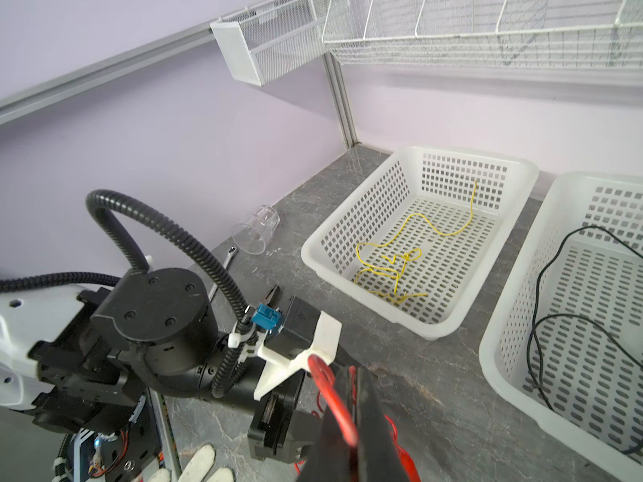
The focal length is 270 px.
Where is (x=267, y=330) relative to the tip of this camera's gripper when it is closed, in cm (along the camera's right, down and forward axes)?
(-4.8, 1.4, 11.3)

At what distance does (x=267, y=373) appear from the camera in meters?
0.230

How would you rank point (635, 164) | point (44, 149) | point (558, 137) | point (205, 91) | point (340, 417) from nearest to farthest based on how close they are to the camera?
point (340, 417) → point (635, 164) → point (558, 137) → point (44, 149) → point (205, 91)

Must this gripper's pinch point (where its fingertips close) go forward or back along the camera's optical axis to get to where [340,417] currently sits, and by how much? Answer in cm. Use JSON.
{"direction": "back", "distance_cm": 2.6}

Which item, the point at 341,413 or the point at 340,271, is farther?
the point at 340,271

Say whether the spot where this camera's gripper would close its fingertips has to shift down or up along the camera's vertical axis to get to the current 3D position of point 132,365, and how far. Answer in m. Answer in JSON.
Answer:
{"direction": "down", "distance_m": 0.038}

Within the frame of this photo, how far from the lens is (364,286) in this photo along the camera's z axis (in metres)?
0.479

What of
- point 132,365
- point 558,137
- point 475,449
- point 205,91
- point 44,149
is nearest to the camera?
point 132,365

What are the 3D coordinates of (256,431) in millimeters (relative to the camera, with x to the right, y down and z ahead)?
(-49, 138, 222)

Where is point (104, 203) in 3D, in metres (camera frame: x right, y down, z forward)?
(-0.122, -0.020, 0.168)

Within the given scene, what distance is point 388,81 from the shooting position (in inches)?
25.90

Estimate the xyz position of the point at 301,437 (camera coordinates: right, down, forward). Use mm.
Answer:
(-4, 44, 67)

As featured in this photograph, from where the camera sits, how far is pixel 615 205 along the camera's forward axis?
339 mm

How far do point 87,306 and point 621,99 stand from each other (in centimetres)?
69.4

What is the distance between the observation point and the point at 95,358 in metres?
0.254

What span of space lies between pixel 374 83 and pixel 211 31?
389 mm

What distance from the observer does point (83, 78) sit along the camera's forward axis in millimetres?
514

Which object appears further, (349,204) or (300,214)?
(300,214)

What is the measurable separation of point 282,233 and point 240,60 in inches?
13.74

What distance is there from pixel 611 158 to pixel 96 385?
0.711 meters

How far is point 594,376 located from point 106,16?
891 millimetres

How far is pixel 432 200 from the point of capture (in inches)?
22.13

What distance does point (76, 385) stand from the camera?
0.254 metres

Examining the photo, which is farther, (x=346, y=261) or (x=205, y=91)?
(x=205, y=91)

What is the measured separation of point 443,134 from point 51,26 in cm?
74.3

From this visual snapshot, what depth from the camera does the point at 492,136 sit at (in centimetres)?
52.0

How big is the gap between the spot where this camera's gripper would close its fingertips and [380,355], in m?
0.332
